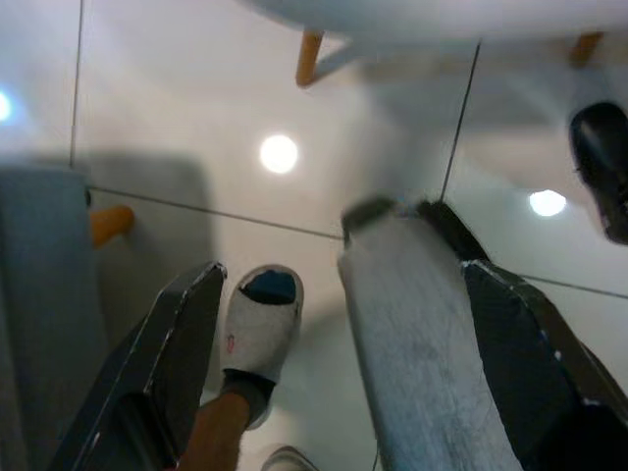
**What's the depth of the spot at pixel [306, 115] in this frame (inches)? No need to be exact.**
The spot at pixel [306, 115] sits about 25 inches away.

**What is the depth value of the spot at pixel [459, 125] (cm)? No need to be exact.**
61 centimeters or so.

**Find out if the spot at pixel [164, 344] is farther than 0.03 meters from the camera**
yes

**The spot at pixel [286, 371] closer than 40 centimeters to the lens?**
no

